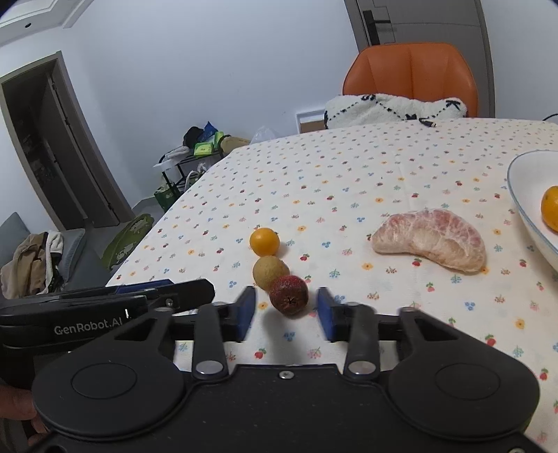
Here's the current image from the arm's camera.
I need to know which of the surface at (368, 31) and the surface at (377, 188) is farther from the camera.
surface at (368, 31)
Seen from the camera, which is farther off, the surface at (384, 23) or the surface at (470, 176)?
surface at (384, 23)
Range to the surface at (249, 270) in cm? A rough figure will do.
22
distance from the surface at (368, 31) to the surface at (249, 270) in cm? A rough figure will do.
161
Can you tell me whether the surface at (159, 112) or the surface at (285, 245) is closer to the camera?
surface at (285, 245)
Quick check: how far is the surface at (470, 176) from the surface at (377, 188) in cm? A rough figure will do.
11
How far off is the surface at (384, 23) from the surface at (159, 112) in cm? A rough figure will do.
180
